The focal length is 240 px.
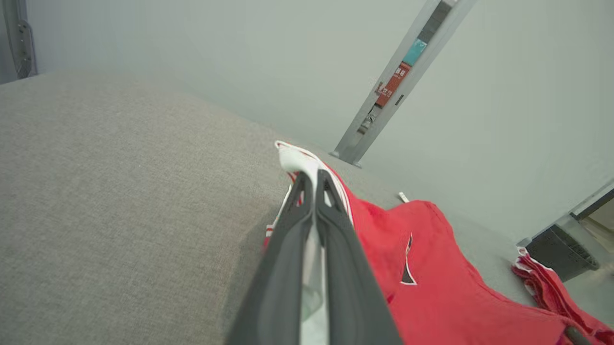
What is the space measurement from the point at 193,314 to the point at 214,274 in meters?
0.034

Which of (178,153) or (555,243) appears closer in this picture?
(178,153)

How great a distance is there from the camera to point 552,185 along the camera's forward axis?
85.1 cm

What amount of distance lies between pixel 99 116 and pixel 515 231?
143.8cm

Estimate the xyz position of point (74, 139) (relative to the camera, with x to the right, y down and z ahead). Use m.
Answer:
(-0.252, -0.027, 0.241)

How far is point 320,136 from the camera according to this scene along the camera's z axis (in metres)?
0.769

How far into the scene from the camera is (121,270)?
174 millimetres

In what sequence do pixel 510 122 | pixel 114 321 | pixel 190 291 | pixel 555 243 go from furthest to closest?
1. pixel 555 243
2. pixel 510 122
3. pixel 190 291
4. pixel 114 321

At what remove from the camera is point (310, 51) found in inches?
24.65

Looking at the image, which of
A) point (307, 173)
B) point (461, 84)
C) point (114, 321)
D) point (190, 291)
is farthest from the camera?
point (461, 84)

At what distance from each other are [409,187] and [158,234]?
2.740ft

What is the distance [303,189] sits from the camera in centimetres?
9.3

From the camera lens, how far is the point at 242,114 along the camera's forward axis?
735 millimetres

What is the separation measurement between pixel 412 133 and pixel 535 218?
74.4cm

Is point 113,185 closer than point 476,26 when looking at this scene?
Yes

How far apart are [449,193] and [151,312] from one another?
0.968m

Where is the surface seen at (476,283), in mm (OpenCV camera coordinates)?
(252, 179, 336)

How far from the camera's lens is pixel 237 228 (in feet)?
0.797

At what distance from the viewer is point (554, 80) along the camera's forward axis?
2.089 feet

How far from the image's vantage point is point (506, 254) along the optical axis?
1.591 feet

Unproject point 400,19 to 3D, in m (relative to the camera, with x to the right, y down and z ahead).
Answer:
(0.236, -0.366, 0.579)

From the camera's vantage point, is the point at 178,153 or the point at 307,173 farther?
the point at 178,153

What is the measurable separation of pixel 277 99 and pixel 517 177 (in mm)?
907
